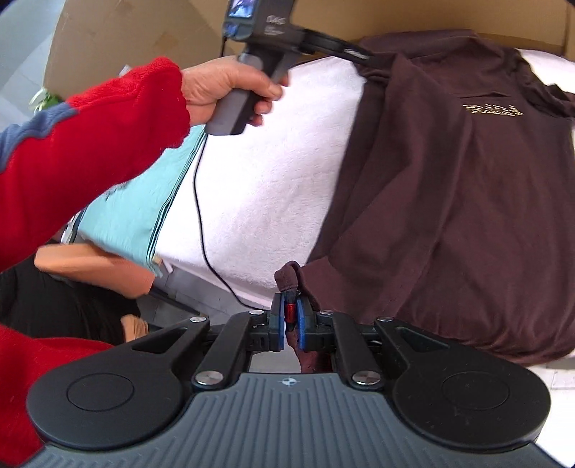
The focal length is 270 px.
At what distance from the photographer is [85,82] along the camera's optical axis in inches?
22.90

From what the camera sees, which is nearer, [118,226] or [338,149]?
[338,149]

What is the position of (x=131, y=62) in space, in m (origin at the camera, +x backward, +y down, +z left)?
(-0.512, -0.482, 0.436)

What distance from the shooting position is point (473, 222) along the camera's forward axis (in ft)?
0.633

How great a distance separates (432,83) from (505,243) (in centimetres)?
20.5

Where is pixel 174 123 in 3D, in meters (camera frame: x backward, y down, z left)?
(-0.207, -0.103, 0.105)

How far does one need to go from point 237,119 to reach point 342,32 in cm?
28.6

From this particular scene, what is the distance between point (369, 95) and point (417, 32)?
150 mm

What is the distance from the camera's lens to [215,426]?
42 millimetres

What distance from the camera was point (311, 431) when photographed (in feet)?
0.140

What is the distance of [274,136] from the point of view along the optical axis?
1.292 ft

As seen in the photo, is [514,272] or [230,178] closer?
[514,272]

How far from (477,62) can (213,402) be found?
1.382 ft

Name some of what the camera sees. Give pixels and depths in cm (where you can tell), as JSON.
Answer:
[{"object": "shirt", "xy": [449, 198], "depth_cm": 20.3}, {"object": "folded turquoise cloth", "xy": [133, 209], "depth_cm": 54.1}, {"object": "white towel", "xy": [270, 173], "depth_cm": 36.0}, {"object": "black cable", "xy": [199, 217]}]

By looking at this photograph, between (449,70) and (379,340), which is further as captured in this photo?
(449,70)

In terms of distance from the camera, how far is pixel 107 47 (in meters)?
0.447

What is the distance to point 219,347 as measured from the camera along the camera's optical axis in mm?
70

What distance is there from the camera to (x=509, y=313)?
150 millimetres
